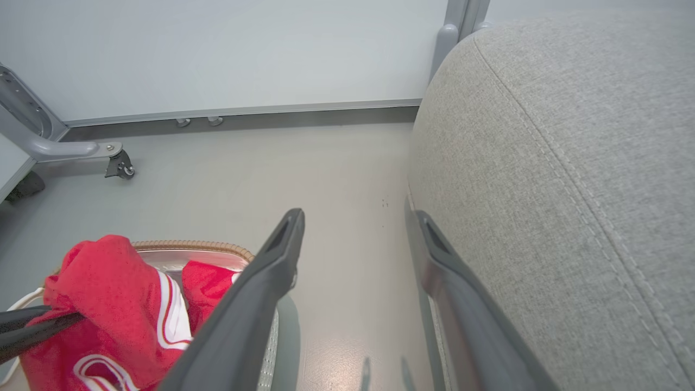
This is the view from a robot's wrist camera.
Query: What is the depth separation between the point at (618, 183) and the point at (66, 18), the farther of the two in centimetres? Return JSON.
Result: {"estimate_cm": 33.3}
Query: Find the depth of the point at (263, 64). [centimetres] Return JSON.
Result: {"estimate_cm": 56.0}
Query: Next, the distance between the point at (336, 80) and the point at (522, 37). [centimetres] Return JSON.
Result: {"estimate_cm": 41.5}
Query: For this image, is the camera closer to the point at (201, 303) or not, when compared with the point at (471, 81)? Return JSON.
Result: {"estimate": false}
